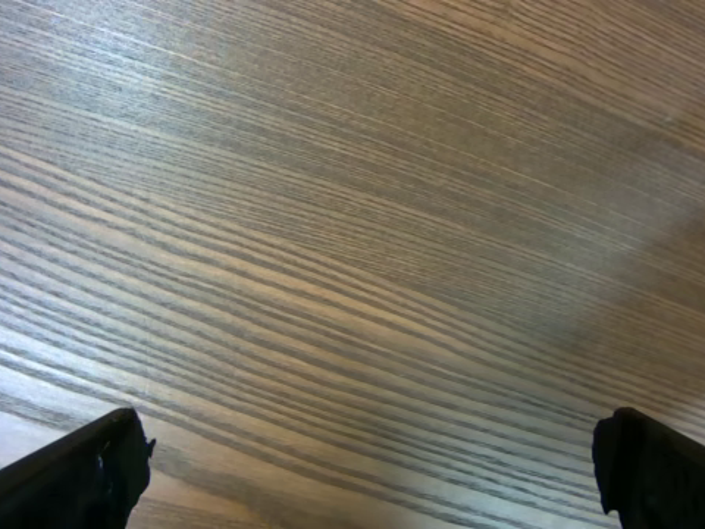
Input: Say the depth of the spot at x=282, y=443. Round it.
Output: 25cm
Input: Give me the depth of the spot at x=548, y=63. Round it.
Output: 23cm
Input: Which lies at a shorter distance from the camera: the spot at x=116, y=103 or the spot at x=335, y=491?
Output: The spot at x=116, y=103
